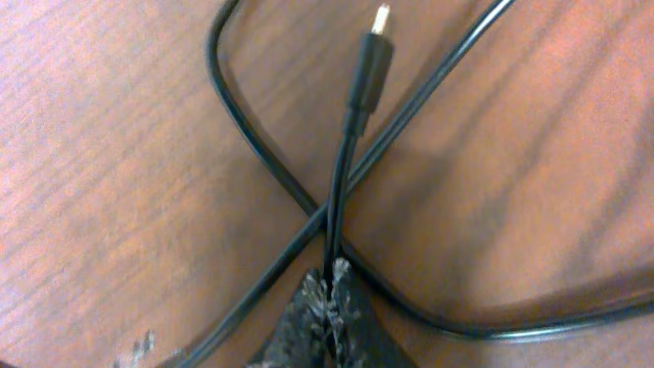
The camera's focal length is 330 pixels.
**Question:** How far is point (44, 311) from me, looking through this camera? Round it. Use a full sentence.
**Answer:** The photo places point (44, 311) at a depth of 11 cm.

**Question:** what's the real distance point (324, 166) to point (44, 311)
Round it. Use a full sentence.
**Answer:** distance from point (324, 166) to point (44, 311) is roughly 11 cm

**Question:** Depth comparison between point (368, 323) and point (575, 166): which is farther? Use a full sentence.
**Answer:** Depth comparison of point (368, 323) and point (575, 166): the farther is point (575, 166).

**Question:** What is the distance between the camera and point (18, 353)? Round it. Use a full sentence.
**Answer:** In camera coordinates, point (18, 353) has a depth of 11 cm.

